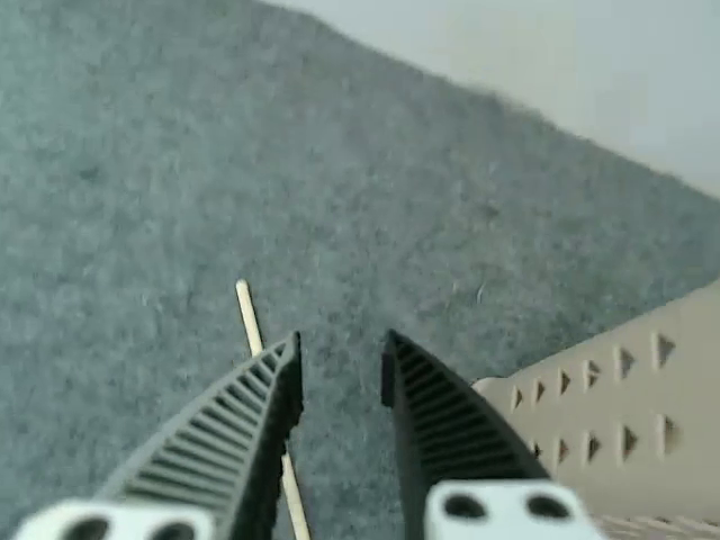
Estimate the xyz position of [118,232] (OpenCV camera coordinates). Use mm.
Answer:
(-123, -20, 261)

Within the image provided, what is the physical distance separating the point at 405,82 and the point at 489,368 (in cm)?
21.8

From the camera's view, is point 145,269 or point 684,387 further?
point 145,269

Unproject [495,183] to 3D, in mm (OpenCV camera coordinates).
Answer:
(92, -59, 342)

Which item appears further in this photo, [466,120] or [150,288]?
[466,120]

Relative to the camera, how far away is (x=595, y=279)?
1.059 ft

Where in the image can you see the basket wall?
[608,394]

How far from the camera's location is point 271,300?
26.3cm

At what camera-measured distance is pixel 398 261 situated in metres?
0.293

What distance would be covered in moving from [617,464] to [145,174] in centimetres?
25.9

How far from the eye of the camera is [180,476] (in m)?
0.083

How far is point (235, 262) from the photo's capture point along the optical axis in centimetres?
26.9

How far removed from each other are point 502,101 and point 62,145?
29.8 cm

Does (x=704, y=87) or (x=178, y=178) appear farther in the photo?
(x=704, y=87)

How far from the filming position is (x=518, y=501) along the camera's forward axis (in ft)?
0.242

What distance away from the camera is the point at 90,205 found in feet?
0.869

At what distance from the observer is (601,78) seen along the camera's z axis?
0.365 meters

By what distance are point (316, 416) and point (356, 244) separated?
0.100m
